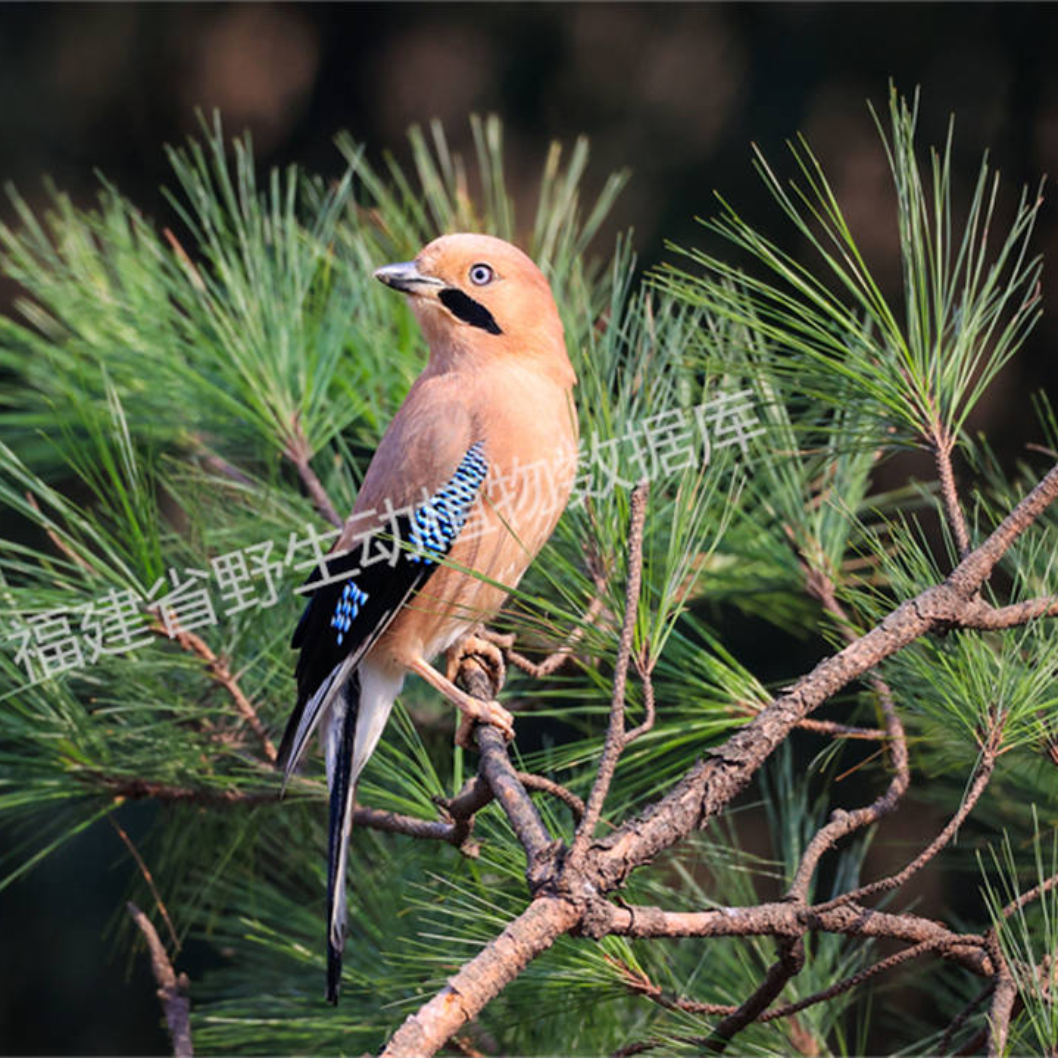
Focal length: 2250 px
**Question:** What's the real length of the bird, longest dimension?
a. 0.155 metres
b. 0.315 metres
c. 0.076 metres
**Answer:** b.

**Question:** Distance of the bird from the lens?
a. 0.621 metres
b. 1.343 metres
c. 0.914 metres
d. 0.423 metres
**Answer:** c.

